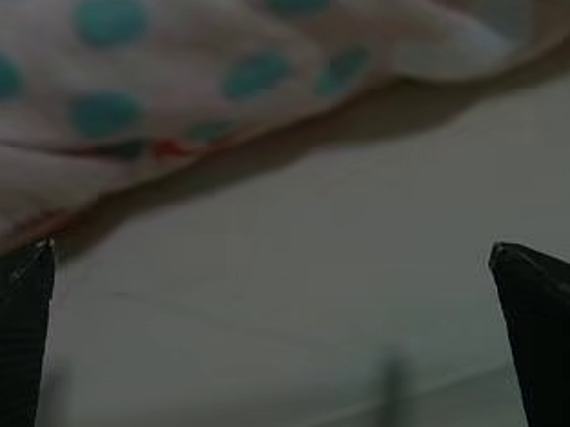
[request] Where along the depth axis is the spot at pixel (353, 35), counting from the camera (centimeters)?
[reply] Maybe 17.3 centimeters.
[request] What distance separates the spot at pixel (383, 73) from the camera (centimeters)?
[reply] Roughly 19.6 centimeters.
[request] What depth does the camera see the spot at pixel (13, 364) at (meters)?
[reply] The depth is 0.089 meters.
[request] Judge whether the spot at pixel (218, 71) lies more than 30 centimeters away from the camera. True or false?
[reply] False
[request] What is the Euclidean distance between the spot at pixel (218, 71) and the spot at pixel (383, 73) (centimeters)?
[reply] Roughly 5.1 centimeters in a straight line.
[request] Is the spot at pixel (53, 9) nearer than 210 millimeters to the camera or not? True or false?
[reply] True
